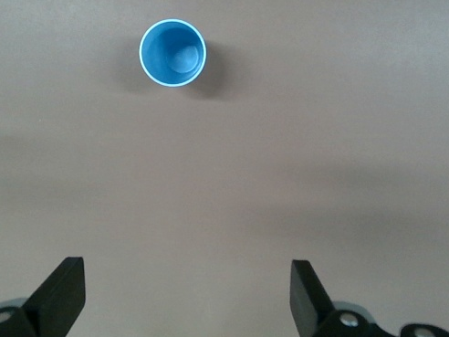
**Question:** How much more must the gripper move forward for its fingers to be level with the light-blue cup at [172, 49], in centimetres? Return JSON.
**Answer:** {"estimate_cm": 37.3}

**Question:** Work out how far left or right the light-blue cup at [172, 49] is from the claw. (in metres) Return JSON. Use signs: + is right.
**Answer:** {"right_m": -0.047}

